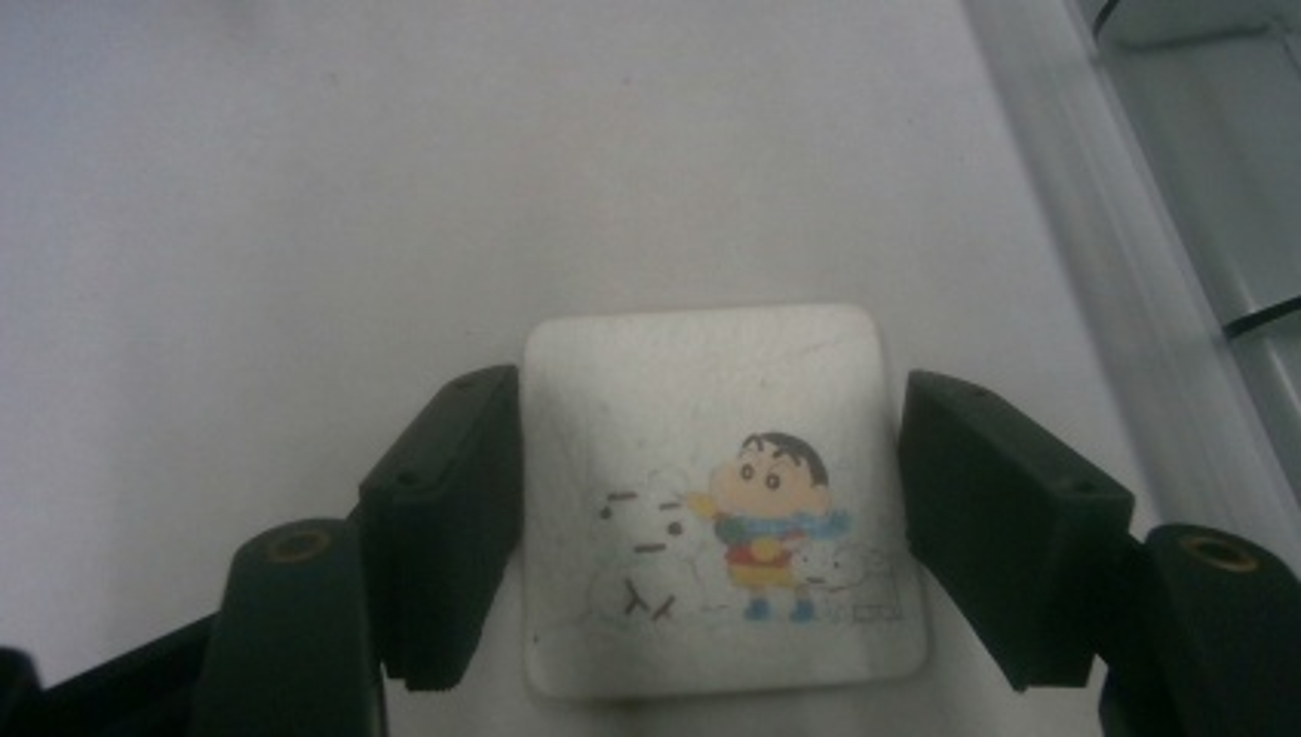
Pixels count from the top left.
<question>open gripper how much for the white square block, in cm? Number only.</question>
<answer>4.8</answer>
